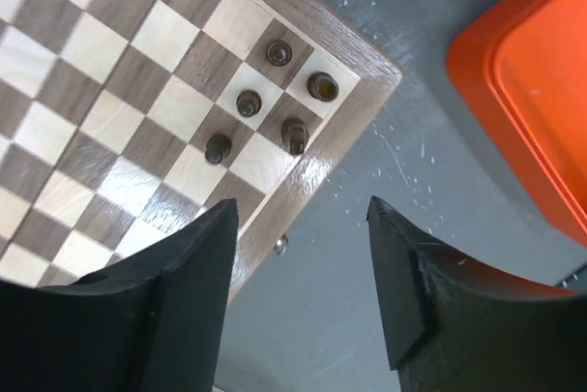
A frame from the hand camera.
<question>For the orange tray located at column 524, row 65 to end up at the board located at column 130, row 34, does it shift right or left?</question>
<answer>left</answer>
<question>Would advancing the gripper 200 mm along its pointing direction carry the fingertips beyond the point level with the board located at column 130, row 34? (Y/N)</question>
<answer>Y</answer>
